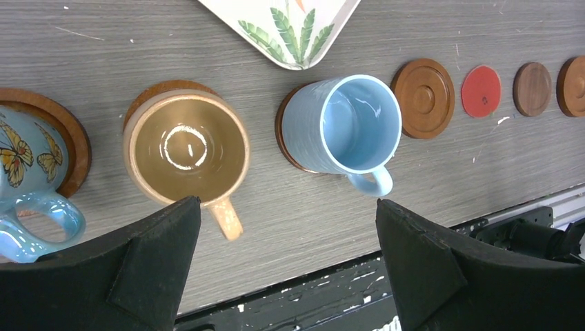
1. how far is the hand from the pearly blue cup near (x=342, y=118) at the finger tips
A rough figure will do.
~0.23 meters.
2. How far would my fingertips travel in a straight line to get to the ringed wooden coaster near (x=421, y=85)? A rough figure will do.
~0.34 meters.
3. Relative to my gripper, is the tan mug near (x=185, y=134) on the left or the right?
Left.
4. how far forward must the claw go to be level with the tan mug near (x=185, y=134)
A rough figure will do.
~0.13 meters.
